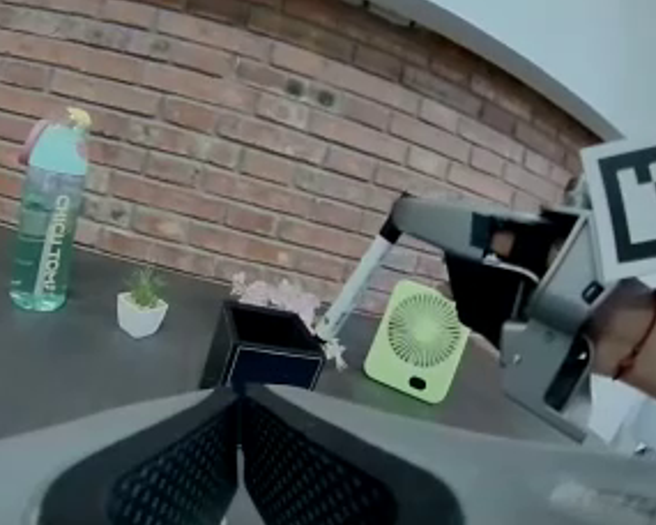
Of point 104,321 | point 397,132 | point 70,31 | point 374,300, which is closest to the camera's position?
point 104,321

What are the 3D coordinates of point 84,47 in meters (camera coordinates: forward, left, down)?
(0.507, 0.481, -0.437)

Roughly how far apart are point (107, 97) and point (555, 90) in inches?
42.29

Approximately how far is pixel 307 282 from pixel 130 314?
454mm

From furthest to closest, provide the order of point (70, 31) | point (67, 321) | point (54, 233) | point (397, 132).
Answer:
1. point (397, 132)
2. point (70, 31)
3. point (67, 321)
4. point (54, 233)

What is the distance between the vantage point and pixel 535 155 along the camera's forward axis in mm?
944

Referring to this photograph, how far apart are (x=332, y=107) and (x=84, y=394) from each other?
69.4 cm

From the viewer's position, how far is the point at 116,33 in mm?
522

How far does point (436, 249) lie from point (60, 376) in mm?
842

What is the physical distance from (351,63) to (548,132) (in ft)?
2.144

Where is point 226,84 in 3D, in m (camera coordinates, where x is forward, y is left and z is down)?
(0.630, 0.198, -0.367)

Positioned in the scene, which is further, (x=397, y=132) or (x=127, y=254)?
(x=397, y=132)

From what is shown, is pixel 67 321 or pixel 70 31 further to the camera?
pixel 70 31

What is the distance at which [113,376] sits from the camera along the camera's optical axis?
1.110 ft

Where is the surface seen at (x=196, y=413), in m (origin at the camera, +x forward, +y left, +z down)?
(0.093, 0.036, 0.045)

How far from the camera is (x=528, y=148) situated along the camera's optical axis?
0.929m

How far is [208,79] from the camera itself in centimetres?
61.5

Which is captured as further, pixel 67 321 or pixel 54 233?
pixel 67 321

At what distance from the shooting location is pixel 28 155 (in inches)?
12.36

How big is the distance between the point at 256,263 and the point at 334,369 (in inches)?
12.38

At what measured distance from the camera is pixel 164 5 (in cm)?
53.8

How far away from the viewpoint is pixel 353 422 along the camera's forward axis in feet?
0.306

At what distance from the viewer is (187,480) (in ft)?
0.263
